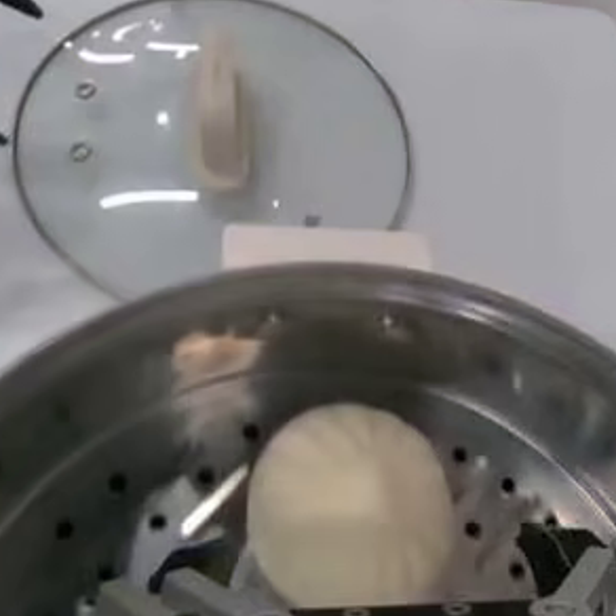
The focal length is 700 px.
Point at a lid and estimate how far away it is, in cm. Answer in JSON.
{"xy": [209, 117], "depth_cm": 42.5}
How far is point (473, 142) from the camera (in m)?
0.512
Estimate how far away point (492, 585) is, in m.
0.262
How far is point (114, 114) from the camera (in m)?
0.482
